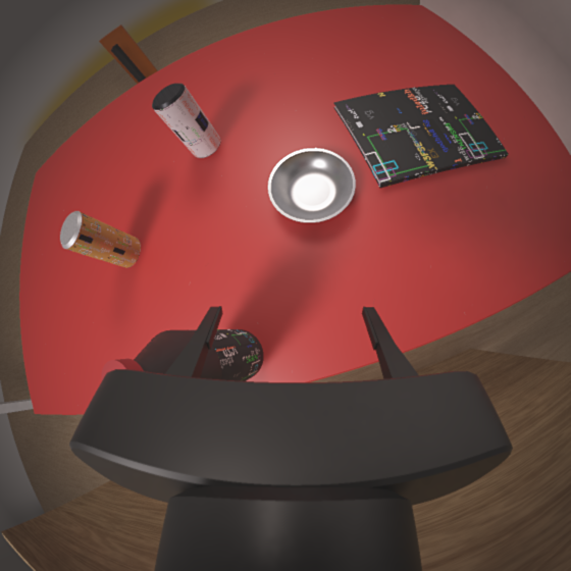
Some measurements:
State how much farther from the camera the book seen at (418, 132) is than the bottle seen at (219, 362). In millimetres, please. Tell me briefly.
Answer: It's 108 millimeters farther away.
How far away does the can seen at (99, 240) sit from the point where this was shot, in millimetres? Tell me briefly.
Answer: Its depth is about 289 millimeters.
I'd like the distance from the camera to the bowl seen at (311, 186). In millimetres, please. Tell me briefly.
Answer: Approximately 332 millimeters.
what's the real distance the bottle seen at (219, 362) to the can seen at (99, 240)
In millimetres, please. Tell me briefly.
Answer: It's about 253 millimeters.
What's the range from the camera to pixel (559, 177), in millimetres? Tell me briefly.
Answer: 252 millimeters, roughly.
